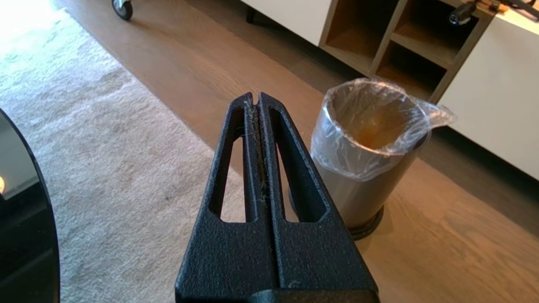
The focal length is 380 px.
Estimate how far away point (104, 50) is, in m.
1.318
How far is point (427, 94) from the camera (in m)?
1.030
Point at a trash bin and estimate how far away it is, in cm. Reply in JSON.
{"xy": [376, 124], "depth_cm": 82.8}
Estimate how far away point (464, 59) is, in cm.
87.7
